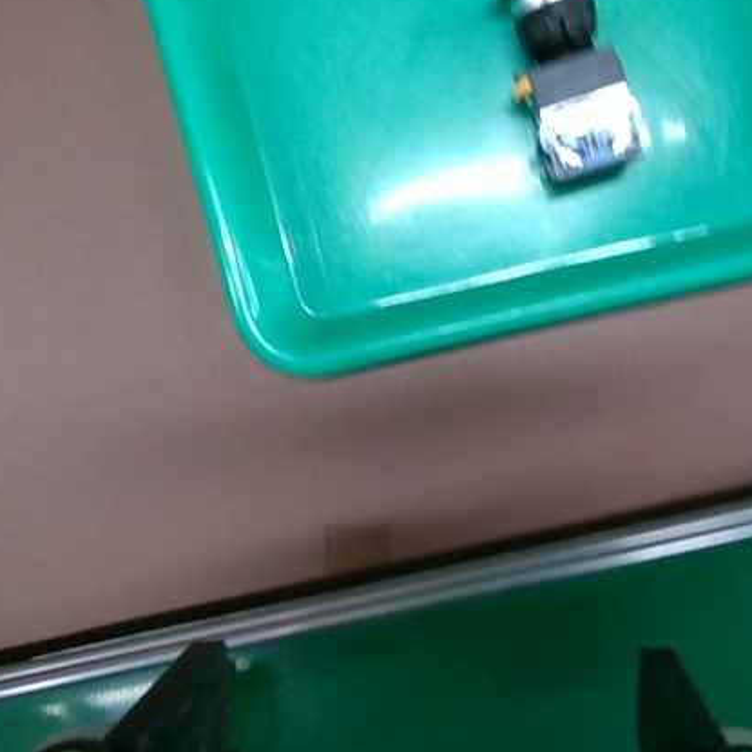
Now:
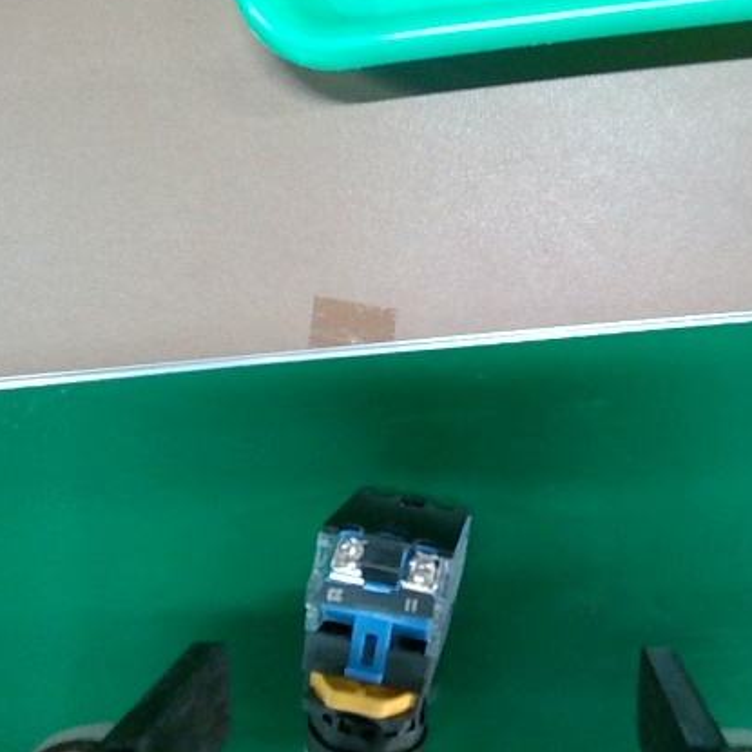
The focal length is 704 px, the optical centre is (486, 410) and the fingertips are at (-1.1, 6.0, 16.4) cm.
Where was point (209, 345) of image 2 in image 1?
[243, 572]
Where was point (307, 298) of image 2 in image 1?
[318, 525]
